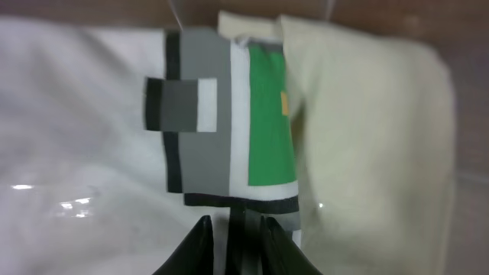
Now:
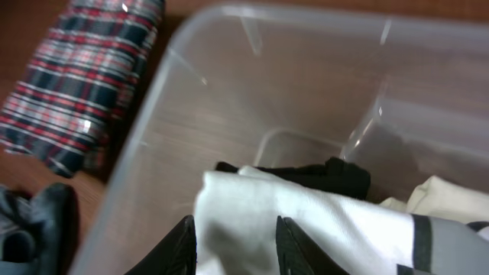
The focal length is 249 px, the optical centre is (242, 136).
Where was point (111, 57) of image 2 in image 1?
out of view
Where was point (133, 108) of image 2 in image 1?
out of view
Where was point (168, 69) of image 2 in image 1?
out of view
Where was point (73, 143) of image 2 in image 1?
out of view
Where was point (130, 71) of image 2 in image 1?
out of view
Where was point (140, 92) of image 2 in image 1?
out of view
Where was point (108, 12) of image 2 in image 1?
out of view
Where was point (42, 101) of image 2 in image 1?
out of view
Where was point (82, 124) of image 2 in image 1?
out of view
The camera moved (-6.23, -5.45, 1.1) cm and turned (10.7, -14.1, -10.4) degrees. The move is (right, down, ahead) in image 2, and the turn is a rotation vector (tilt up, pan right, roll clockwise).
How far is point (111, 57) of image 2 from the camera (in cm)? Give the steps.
Match in image 1: out of view, so can't triangulate
Depth ≈ 25.5 cm
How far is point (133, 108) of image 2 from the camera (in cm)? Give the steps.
Match in image 1: out of view, so can't triangulate
Depth ≈ 29.3 cm
